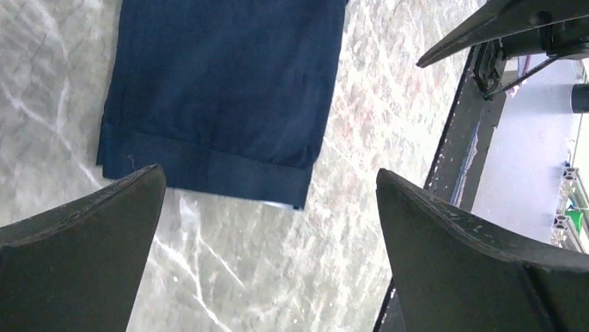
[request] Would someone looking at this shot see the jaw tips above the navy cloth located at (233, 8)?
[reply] no
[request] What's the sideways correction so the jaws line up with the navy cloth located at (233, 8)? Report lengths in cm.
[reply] 3.1 left
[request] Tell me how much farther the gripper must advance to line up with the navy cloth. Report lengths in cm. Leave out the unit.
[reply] 15.0
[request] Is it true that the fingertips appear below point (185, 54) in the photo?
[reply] yes
